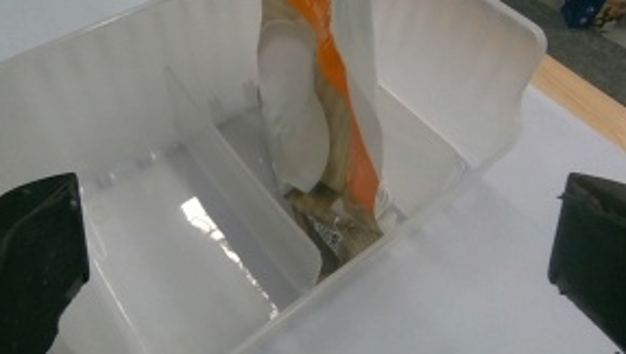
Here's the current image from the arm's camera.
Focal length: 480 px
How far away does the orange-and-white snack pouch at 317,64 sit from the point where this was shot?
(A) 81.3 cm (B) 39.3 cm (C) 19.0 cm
C
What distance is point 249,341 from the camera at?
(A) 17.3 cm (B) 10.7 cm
A
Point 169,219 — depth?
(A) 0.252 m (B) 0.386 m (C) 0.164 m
A
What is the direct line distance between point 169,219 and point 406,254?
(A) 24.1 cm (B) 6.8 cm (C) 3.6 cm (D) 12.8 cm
D
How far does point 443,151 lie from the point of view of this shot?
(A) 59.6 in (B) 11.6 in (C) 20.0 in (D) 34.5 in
B
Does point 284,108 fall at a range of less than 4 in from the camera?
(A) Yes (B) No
B
